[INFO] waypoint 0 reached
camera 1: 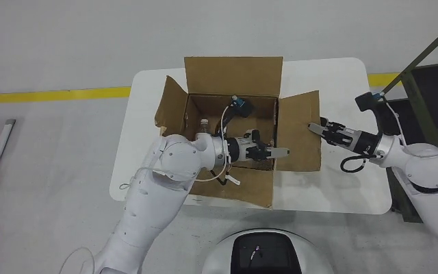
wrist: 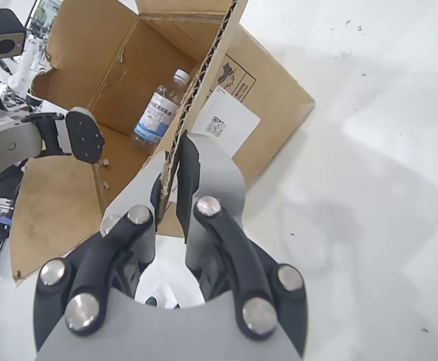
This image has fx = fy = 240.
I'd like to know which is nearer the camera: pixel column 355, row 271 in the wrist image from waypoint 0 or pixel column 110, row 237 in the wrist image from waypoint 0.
pixel column 110, row 237 in the wrist image from waypoint 0

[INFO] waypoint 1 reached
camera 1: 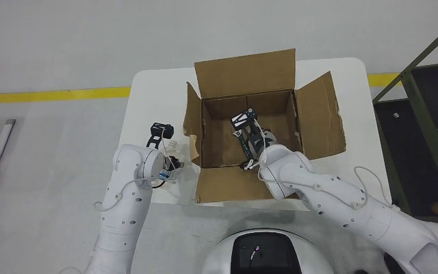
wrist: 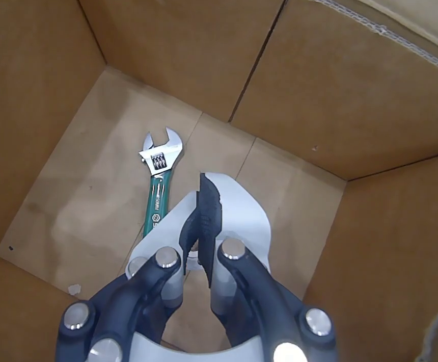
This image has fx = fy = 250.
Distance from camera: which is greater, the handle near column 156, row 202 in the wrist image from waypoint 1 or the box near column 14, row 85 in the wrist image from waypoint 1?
the handle

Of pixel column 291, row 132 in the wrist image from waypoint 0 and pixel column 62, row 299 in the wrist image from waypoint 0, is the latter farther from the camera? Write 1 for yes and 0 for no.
0

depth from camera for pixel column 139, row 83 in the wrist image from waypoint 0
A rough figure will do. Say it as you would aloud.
three hundred eighty-four millimetres

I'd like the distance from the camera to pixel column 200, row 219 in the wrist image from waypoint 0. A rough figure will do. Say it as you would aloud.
eighty-four millimetres

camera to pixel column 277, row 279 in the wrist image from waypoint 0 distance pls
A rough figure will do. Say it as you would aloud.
seventy-six millimetres

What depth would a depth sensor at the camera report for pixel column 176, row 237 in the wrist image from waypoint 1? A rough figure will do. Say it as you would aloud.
ninety-seven millimetres

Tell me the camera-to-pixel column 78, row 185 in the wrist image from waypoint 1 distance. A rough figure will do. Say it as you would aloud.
two hundred twenty-nine millimetres

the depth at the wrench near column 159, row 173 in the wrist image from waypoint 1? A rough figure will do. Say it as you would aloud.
two hundred thirty-four millimetres

